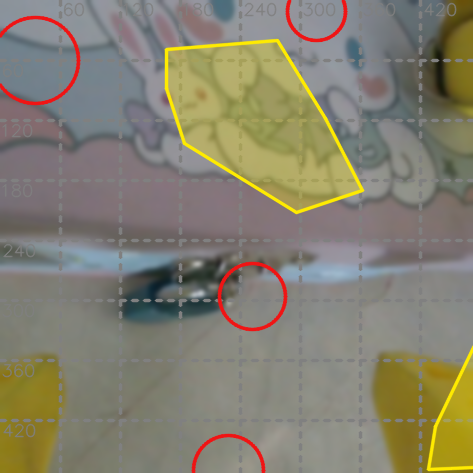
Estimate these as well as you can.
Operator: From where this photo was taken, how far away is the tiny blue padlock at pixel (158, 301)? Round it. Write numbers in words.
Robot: eleven centimetres
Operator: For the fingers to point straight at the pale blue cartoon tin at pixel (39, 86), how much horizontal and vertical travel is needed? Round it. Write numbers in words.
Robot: left two centimetres; up six centimetres
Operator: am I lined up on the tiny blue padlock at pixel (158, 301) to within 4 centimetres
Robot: yes
